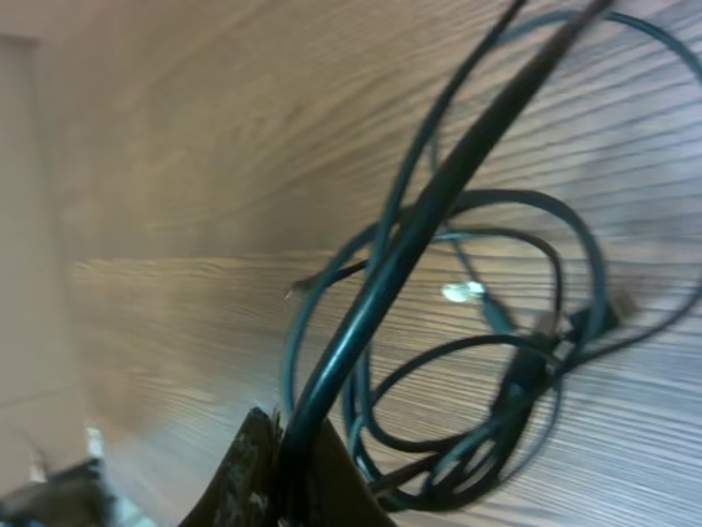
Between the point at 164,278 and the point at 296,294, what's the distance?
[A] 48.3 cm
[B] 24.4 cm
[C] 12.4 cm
B
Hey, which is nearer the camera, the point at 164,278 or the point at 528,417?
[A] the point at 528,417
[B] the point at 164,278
A
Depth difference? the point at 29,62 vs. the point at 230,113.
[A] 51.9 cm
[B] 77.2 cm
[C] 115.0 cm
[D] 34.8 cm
D
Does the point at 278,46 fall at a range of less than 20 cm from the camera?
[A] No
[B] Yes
A
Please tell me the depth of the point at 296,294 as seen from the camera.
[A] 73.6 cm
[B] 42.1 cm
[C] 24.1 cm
B
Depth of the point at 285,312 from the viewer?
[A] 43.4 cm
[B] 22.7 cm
A
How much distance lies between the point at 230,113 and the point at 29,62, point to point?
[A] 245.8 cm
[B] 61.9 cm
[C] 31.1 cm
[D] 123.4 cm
B
